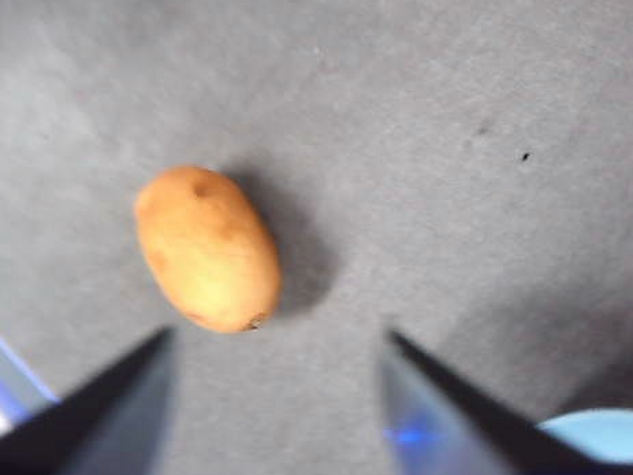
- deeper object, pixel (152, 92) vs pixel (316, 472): pixel (152, 92)
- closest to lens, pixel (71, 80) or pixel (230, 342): pixel (230, 342)
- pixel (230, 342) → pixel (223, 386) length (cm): 2.3
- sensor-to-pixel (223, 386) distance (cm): 32.6
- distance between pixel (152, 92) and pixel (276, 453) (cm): 22.1
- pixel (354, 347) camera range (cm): 31.4
